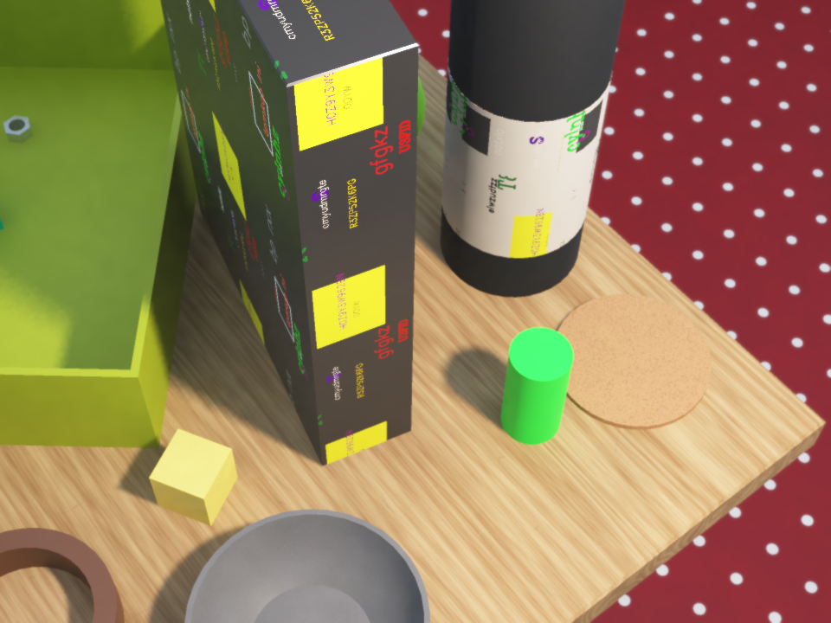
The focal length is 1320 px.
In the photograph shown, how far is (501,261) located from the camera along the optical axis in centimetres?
78.0

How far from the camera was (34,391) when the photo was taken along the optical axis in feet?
2.287

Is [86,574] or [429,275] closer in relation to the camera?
[86,574]

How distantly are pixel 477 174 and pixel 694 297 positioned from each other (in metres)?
0.948

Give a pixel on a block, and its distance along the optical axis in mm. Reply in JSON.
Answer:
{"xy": [194, 477], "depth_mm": 698}

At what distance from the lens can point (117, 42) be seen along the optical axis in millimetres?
892

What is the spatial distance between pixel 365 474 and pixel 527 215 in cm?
17.1

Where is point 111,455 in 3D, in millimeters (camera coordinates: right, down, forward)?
(-171, 81, 742)

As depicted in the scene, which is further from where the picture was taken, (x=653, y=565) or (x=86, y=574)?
(x=653, y=565)

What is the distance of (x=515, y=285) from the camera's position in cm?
79.9

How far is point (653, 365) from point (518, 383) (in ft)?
0.366

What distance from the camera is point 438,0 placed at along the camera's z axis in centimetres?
192.5

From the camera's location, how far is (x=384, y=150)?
54.9cm

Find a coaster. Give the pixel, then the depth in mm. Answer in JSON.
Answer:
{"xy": [635, 362], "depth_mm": 777}

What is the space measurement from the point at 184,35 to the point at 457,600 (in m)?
0.324

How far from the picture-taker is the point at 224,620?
67.1 centimetres

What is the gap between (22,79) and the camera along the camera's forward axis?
0.906 meters

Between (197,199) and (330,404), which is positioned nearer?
(330,404)

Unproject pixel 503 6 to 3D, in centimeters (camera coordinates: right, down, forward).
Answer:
(4.2, -14.4, 62.4)
